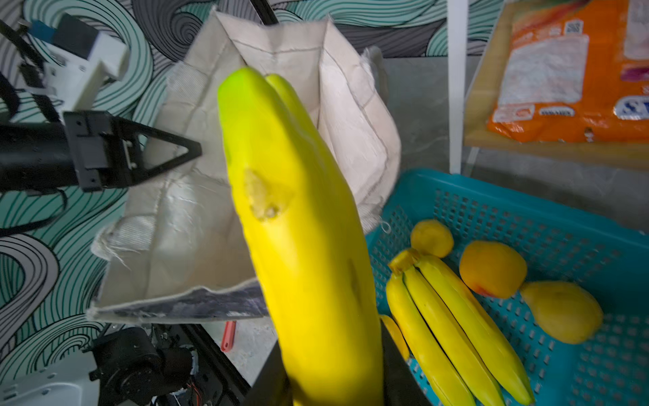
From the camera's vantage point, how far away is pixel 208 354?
0.413 metres

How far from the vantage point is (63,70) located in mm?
201

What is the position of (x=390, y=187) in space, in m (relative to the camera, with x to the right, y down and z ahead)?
(0.058, -0.012, 0.231)

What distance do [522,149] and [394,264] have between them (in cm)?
15.4

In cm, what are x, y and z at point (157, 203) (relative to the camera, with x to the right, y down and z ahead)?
(-19.3, 0.4, 25.1)

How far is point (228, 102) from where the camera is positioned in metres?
0.062

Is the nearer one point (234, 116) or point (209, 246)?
point (234, 116)

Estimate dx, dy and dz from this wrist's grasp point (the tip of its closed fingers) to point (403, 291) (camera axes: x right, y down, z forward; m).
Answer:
(0.092, 0.061, 0.200)

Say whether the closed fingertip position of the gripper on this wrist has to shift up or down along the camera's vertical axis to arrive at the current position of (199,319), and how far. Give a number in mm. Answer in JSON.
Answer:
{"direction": "down", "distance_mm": 48}

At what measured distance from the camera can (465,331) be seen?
10.30 inches

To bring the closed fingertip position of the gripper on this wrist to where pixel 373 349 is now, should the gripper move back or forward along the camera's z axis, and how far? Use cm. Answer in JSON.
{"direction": "back", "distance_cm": 3.3}

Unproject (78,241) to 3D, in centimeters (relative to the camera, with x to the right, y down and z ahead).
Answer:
(-54.6, 8.3, 48.9)

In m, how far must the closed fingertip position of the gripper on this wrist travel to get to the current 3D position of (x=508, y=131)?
0.223

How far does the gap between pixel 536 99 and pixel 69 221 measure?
778 millimetres

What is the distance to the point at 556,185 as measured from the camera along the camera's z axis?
12.57 inches

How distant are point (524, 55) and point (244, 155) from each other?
10.91 inches

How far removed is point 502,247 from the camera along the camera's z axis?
0.853 ft

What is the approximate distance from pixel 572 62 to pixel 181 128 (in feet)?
1.281

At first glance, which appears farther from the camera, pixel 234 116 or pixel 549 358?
pixel 549 358

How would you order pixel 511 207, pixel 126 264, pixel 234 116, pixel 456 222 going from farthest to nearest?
pixel 456 222, pixel 511 207, pixel 126 264, pixel 234 116

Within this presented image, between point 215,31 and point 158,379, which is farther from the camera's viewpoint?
point 158,379

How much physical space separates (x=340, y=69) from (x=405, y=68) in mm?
334

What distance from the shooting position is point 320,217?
57 mm

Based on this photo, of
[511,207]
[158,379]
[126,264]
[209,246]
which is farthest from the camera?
[158,379]

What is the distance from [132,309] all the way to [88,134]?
5.83 inches

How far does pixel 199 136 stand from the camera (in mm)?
289

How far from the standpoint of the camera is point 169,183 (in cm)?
26.6
